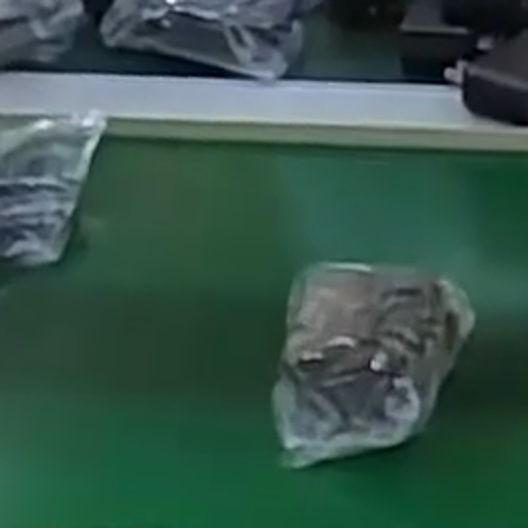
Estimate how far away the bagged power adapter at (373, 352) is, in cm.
61.1
